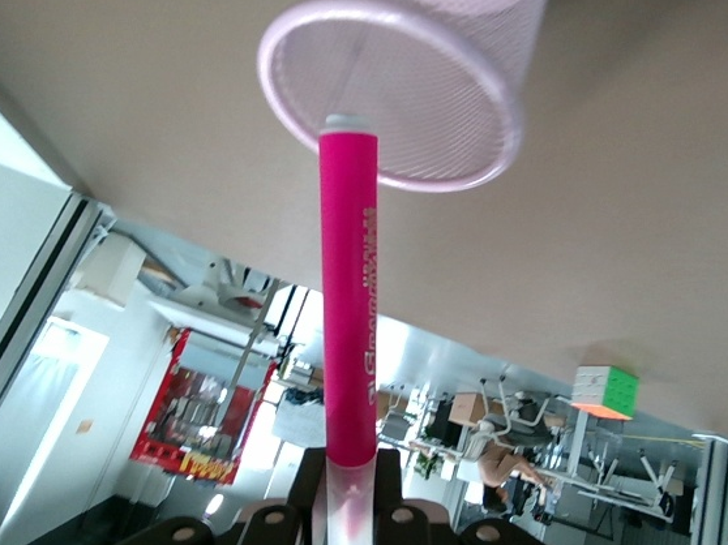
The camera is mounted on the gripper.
Of point (x=412, y=226) and point (x=673, y=64), the more distant from the viewpoint is point (x=412, y=226).
The camera is separated from point (x=668, y=308) by 457 millimeters.
In camera coordinates, point (x=612, y=307) has a depth of 495 millimeters.
In camera coordinates, point (x=76, y=236) has a depth of 685 millimeters.
In the real scene, point (x=412, y=226) and point (x=673, y=64) are separated by 269 millimeters, point to point.
